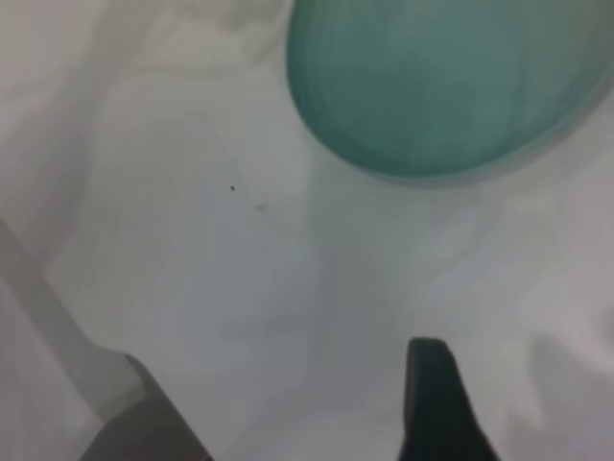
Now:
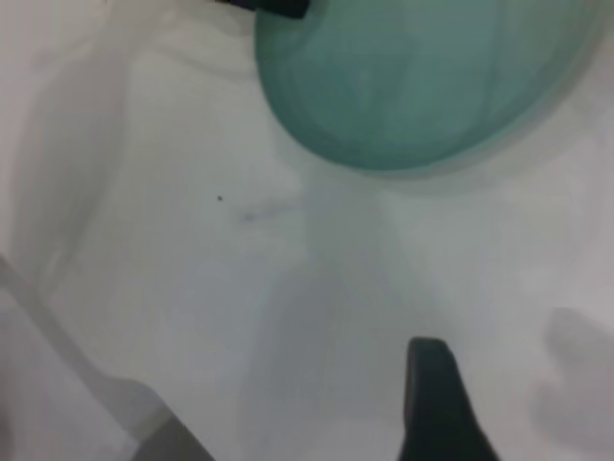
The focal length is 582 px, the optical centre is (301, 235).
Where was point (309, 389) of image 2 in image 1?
[304, 380]
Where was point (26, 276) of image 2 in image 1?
[26, 243]
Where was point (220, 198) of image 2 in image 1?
[233, 188]
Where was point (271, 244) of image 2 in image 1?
[281, 236]
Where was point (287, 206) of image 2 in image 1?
[300, 201]
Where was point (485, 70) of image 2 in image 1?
[509, 93]
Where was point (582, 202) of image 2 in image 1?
[588, 226]
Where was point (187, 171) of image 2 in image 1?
[203, 157]
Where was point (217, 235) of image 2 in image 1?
[227, 222]
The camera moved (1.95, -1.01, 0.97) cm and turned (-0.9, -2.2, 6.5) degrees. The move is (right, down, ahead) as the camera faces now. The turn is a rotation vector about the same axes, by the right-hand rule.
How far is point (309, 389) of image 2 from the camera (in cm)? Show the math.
In image 1: (304, 380)
Lens distortion: small
With the camera's turn undone = (304, 380) rotated by (0.9, 2.2, -6.5) degrees = (342, 368)
Parallax in x = 342 - 309 = 33 px
Pixels from centre = 342 - 301 = 41 px
Depth = (focal length * move right - pixels from centre * move ahead) / parallax = (582 * 1.95 - 41 * 0.97) / 33 = (1134.9 - 39.77) / 33 = 1095.13 / 33 = 33.2 cm
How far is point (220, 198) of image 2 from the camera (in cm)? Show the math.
In image 1: (233, 188)
Lens distortion: small
With the camera's turn undone = (233, 188) rotated by (0.9, 2.2, -6.5) degrees = (250, 186)
Parallax in x = 250 - 220 = 30 px
Pixels from centre = 250 - 301 = -51 px
Depth = (focal length * move right - pixels from centre * move ahead) / parallax = (582 * 1.95 - (-51) * 0.97) / 30 = (1134.9 - (-49.47)) / 30 = 1184.37 / 30 = 39.5 cm
